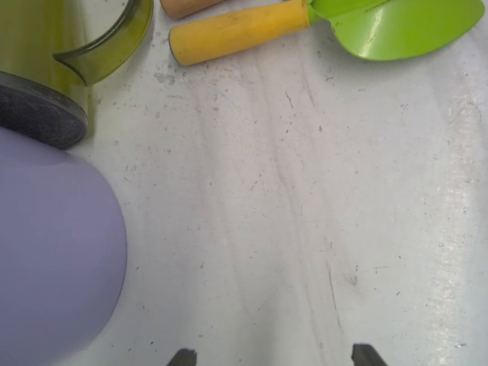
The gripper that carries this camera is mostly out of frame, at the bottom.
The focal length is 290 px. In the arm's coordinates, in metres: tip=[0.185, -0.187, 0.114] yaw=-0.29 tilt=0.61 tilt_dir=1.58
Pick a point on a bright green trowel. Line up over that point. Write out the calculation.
Bright green trowel: at (396, 10)
Where the gripper would land: (293, 293)
Error right in the image ≈ 0.067 m
Error up in the image ≈ 0.163 m
Image right, in the arm's axes = (cos(yaw), sin(yaw)) = (cos(-0.29), sin(-0.29)) = (0.958, -0.286)
Image up, in the arm's axes = (-sin(yaw), cos(yaw)) = (0.286, 0.958)
Move = error right * image right + error up * image up = 0.067 * (0.958, -0.286) + 0.163 * (0.286, 0.958) = (0.111, 0.137) m
Target = tip + move = (0.185, -0.187) + (0.111, 0.137) = (0.296, -0.050) m
Distance to move = sqrt(0.111^2 + 0.137^2) = 0.176 m
Lined up to begin with (within 0.02 m)? 0.176 >= 0.02, so no
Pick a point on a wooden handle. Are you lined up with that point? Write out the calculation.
Wooden handle: at (203, 40)
Where the gripper would land: (293, 293)
Error right in the image ≈ -0.055 m
Error up in the image ≈ 0.159 m
Image right, in the arm's axes = (cos(yaw), sin(yaw)) = (cos(-0.29), sin(-0.29)) = (0.958, -0.286)
Image up, in the arm's axes = (-sin(yaw), cos(yaw)) = (0.286, 0.958)
Move = error right * image right + error up * image up = -0.055 * (0.958, -0.286) + 0.159 * (0.286, 0.958) = (-0.007, 0.168) m
Target = tip + move = (0.185, -0.187) + (-0.007, 0.168) = (0.178, -0.019) m
Distance to move = sqrt((-0.007)^2 + 0.168^2) = 0.168 m
Lined up (within 0.02 m)? 0.168 >= 0.02, so no
